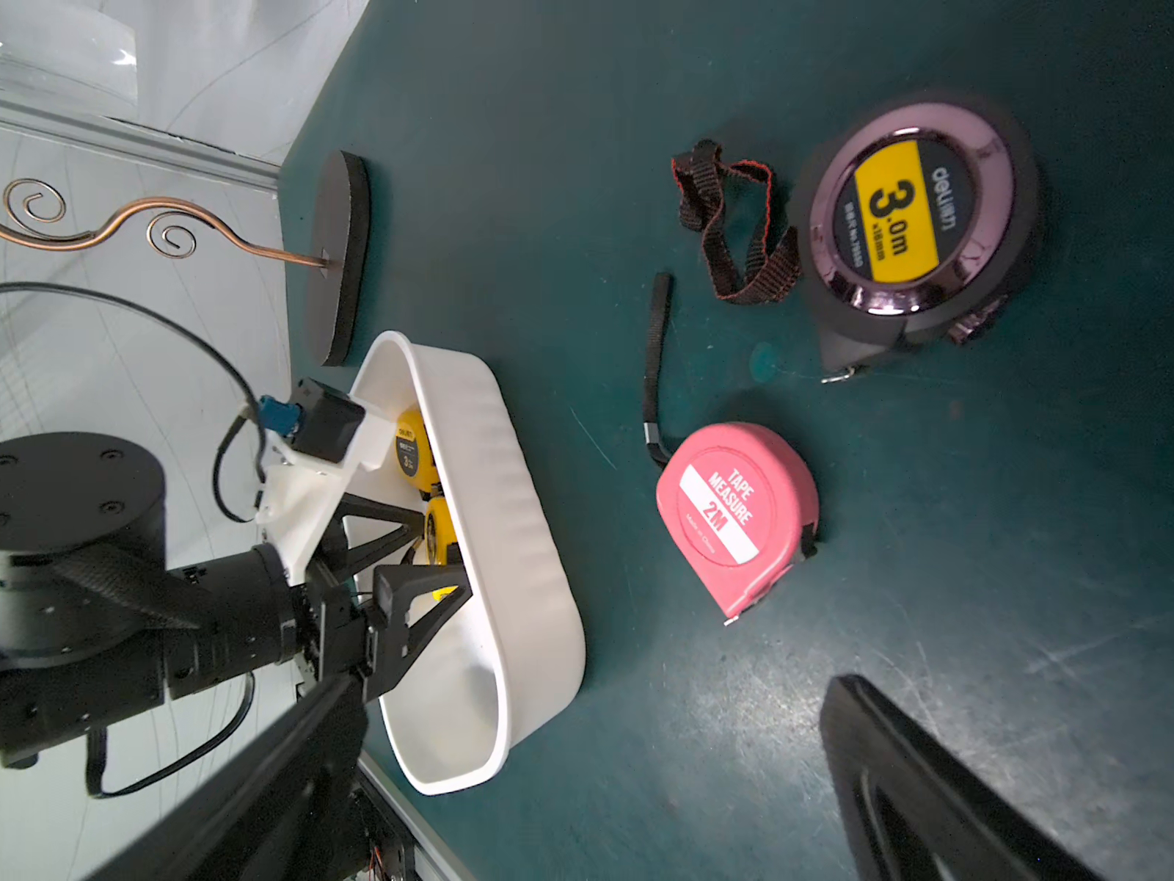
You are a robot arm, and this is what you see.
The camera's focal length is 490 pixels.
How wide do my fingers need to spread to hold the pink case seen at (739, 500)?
5.7cm
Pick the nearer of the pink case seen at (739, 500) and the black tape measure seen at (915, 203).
the black tape measure
